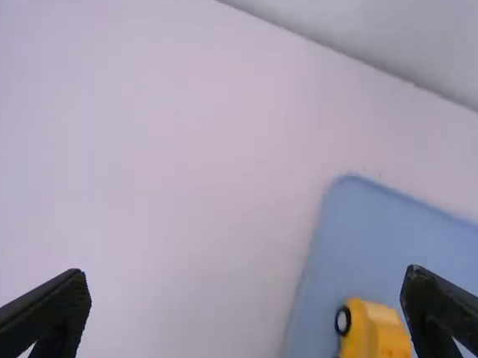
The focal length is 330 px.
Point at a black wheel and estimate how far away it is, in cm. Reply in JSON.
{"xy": [343, 316], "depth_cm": 32.5}
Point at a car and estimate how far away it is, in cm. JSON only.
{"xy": [372, 333], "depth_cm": 29.0}
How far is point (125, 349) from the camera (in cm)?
30.0
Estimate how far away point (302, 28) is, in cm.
48.0
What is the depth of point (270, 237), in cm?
35.9
